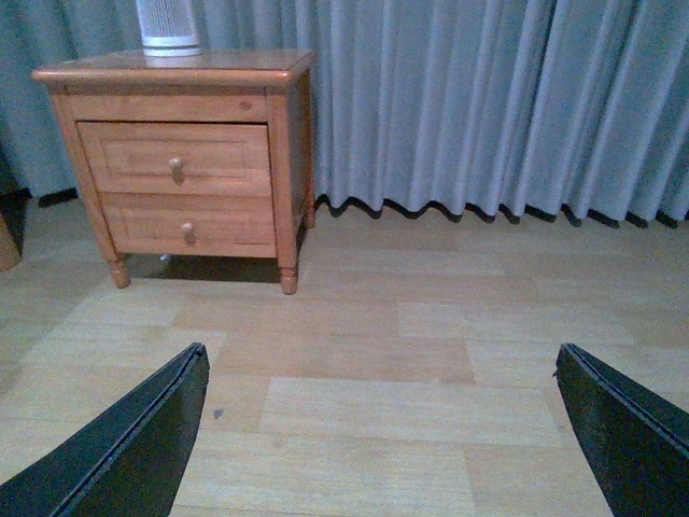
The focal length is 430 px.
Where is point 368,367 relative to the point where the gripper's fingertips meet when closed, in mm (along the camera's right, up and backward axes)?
(39, -183, -746)

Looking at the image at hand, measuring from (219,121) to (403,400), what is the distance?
0.61 m

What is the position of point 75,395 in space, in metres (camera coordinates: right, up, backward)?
(-0.479, -0.235, -0.756)

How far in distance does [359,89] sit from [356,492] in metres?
0.87

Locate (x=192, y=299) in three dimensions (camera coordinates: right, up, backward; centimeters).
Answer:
(-36.3, -8.6, -101.7)

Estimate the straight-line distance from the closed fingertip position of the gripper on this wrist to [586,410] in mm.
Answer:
45

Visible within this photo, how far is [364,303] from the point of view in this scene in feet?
3.37

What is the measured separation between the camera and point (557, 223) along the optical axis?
1337 mm

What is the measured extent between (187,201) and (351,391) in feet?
1.61

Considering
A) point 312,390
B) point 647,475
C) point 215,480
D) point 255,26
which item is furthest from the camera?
point 255,26

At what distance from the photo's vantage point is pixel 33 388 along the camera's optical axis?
77.6 cm

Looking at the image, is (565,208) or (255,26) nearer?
(255,26)

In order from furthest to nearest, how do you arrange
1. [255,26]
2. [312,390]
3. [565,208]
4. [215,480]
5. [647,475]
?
[565,208] → [255,26] → [312,390] → [215,480] → [647,475]

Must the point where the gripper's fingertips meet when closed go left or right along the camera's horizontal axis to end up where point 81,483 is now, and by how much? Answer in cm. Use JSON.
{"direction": "left", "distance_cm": 4.6}

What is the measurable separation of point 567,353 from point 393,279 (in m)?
1.02

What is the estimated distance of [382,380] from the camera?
814 millimetres

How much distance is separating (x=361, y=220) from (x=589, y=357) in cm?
127.3

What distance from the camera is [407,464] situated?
2.167 feet

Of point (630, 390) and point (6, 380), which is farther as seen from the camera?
point (6, 380)

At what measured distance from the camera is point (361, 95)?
104.8cm

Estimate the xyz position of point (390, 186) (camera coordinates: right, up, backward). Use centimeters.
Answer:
(12.5, 21.2, -118.7)

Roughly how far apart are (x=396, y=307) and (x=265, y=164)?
1.459 feet

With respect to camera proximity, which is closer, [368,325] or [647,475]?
[647,475]

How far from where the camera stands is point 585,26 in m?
0.94

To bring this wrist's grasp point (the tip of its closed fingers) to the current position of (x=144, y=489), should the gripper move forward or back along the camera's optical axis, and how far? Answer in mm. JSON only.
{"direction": "back", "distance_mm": 25}

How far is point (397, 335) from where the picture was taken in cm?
93.1

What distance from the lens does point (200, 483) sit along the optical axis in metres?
0.63
